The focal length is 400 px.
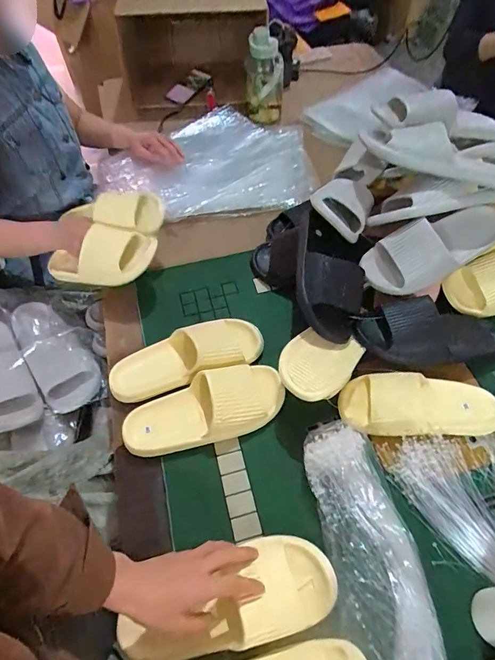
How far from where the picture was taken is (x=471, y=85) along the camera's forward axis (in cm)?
120.0

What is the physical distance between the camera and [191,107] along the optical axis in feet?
4.208

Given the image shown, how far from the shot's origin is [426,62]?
4.655ft

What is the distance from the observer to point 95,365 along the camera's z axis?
81.1cm

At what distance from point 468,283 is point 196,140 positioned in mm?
844

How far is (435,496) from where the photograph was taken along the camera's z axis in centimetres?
57.4

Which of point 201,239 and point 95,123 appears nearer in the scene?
point 201,239

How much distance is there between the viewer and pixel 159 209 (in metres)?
0.809

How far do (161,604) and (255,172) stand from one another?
3.032 ft

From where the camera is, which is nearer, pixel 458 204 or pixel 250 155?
pixel 458 204

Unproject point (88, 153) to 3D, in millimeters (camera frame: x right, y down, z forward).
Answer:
(-485, -539, 1219)

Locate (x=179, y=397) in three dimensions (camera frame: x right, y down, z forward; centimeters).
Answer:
(-11.0, 11.0, 64.7)

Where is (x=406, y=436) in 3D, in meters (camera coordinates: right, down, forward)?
(0.246, 0.164, 0.617)

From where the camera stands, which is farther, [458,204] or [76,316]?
[76,316]

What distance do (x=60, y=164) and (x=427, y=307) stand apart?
2.897 ft

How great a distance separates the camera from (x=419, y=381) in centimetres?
65.9

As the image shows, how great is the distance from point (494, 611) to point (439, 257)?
507 mm

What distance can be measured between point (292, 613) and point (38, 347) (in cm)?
62.7

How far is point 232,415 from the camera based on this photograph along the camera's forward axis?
2.009ft

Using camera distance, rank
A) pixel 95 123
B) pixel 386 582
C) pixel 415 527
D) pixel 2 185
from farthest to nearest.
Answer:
pixel 95 123 > pixel 2 185 > pixel 415 527 > pixel 386 582

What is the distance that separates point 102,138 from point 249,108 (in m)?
0.515

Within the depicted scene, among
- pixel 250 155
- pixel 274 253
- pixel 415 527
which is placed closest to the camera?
pixel 415 527

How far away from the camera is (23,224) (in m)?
0.826
